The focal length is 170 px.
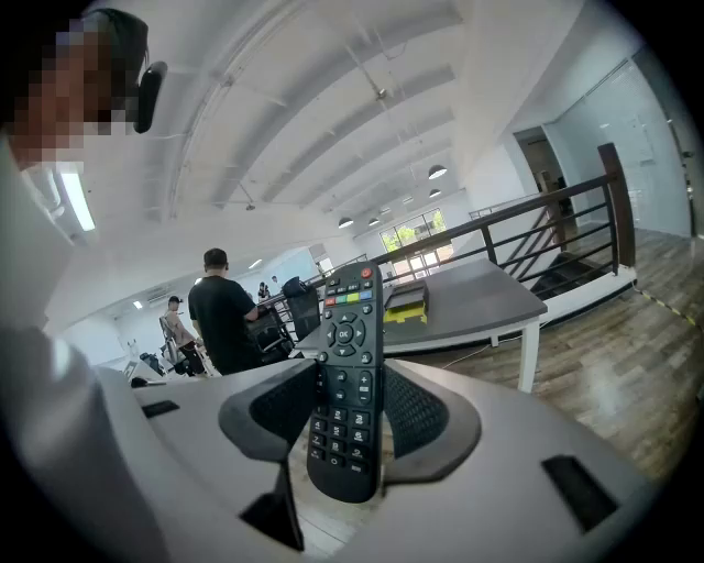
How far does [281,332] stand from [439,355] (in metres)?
1.95

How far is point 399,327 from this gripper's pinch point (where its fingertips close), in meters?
0.60

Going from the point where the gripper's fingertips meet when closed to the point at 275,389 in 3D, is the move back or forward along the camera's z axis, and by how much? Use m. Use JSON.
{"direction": "back", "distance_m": 0.045}

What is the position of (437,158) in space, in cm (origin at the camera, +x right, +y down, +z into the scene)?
(270.8, -383.9, 415.6)

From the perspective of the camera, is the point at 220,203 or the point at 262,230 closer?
the point at 220,203

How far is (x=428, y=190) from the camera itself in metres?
5.51

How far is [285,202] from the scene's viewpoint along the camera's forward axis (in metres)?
4.67

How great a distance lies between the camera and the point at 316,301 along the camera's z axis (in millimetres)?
1369

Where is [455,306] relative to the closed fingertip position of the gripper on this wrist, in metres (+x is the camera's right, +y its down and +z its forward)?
(0.453, 0.052, 0.525)

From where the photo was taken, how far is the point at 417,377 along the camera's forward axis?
0.07 metres

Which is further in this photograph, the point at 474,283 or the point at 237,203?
the point at 237,203

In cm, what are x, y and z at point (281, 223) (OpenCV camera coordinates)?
(-214.4, -178.6, 476.5)

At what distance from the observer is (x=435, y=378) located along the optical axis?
0.06m

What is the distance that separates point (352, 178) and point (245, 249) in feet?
12.11

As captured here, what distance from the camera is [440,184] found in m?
5.25

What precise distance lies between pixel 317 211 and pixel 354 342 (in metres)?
6.39

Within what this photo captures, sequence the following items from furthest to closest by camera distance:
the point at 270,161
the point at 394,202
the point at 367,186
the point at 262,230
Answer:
the point at 394,202, the point at 367,186, the point at 262,230, the point at 270,161

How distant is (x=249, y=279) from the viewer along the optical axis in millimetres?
4924

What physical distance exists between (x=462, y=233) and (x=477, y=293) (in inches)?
26.01

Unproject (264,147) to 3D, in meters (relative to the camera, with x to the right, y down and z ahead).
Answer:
(-1.485, -2.313, 2.223)

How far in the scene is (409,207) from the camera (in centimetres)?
608.5

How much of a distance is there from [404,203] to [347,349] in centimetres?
707.3

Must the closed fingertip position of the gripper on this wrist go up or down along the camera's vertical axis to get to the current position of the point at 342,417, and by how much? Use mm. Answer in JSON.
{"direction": "down", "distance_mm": 27}

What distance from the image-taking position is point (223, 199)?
3.08 metres

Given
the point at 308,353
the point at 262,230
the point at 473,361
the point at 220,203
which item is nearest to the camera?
the point at 308,353

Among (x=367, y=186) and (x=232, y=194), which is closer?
(x=232, y=194)

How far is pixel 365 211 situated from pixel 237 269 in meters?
5.18
